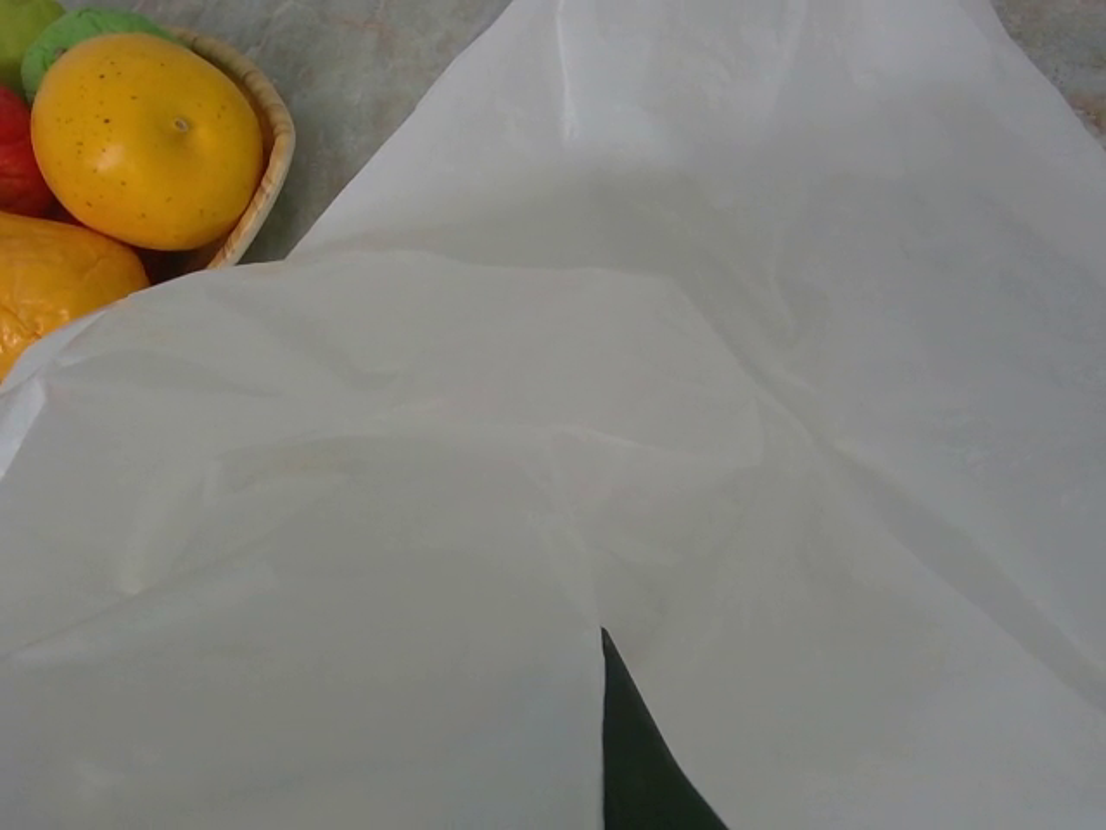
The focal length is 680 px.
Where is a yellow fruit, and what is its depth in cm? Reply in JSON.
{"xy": [144, 134], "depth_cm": 23.4}
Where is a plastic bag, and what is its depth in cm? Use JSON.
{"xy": [693, 341], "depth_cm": 22.4}
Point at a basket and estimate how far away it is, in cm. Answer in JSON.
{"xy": [225, 251], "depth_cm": 27.4}
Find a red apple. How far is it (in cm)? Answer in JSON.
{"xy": [25, 194], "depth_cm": 26.9}
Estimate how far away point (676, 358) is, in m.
0.223
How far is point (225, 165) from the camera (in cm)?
25.3
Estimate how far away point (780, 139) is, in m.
0.230
